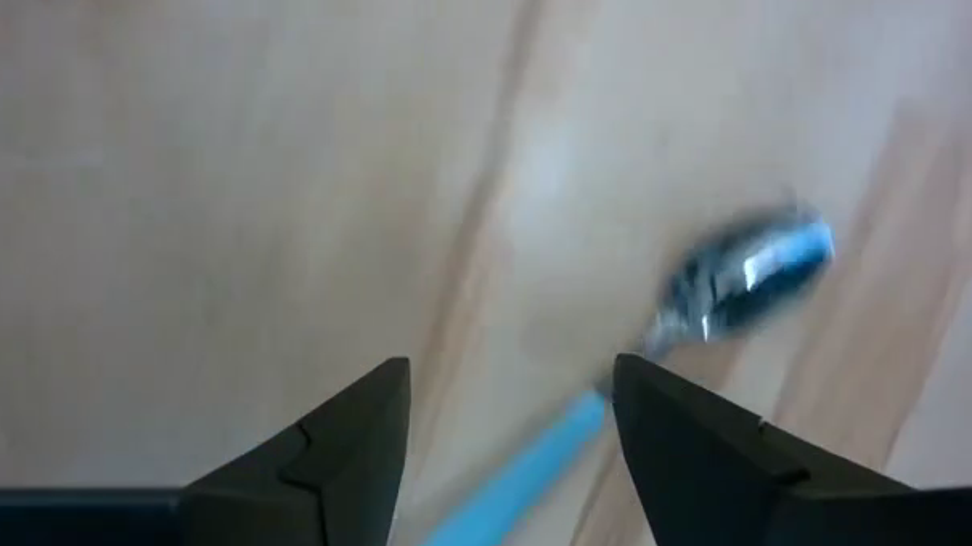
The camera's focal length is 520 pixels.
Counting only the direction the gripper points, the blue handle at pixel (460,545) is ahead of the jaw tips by 13 millimetres.
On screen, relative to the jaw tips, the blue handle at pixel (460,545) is lower.
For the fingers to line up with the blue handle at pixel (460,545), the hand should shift 12 millimetres to the left.
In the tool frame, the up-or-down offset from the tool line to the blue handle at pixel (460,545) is 61 millimetres down.
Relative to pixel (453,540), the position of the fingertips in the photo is higher.
